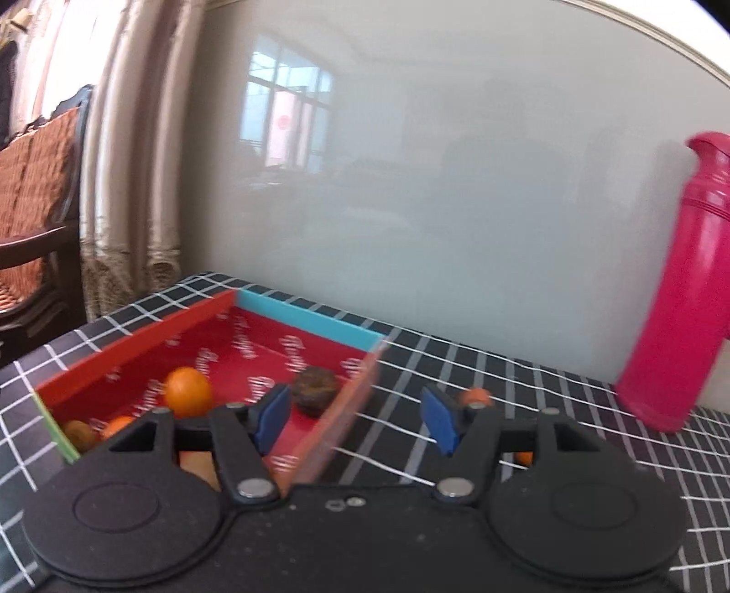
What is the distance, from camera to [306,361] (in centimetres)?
33.9

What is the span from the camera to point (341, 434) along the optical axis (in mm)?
249

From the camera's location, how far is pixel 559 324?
416 millimetres

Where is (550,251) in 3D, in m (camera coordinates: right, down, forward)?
(0.255, -0.079, 0.394)

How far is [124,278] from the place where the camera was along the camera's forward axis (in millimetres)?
508

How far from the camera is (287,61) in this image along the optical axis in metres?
0.429

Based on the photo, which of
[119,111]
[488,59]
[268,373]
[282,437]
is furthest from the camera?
[119,111]

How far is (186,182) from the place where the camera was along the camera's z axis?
22.22 inches

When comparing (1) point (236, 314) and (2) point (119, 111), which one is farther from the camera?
(2) point (119, 111)

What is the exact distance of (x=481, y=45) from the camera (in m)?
0.332

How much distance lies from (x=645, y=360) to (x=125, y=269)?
0.822m

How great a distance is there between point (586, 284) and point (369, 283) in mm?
316

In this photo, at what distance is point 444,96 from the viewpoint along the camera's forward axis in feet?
1.240

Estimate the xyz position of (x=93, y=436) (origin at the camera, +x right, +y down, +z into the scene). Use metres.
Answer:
(-0.181, 0.086, 0.169)

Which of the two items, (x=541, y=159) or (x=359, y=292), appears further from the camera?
(x=359, y=292)

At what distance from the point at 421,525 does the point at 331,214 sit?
0.477 meters

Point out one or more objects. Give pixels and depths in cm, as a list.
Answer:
- dark brown fruit (316,384): 27.1 cm
- bench (570,397): 34.7 cm
- red box (137,340): 23.1 cm

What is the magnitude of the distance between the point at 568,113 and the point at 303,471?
488 mm
